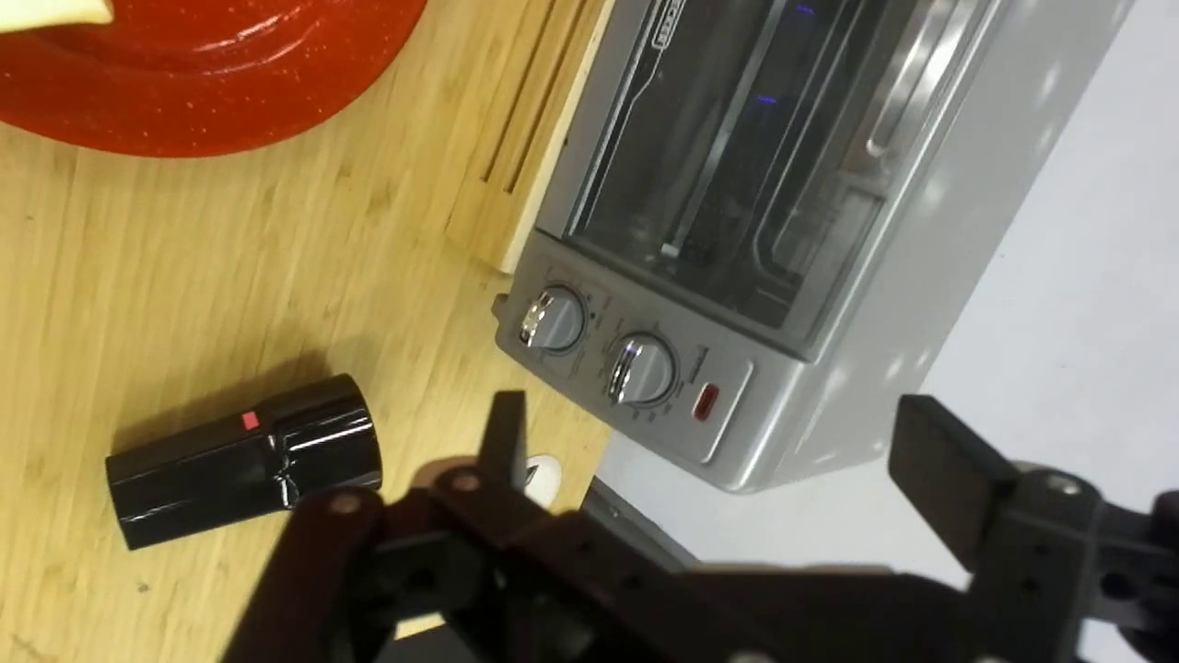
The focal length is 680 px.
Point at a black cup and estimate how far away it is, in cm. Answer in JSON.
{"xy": [244, 459], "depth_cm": 37.7}
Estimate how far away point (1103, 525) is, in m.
0.112
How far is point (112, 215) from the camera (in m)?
0.327
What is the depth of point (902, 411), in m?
0.158
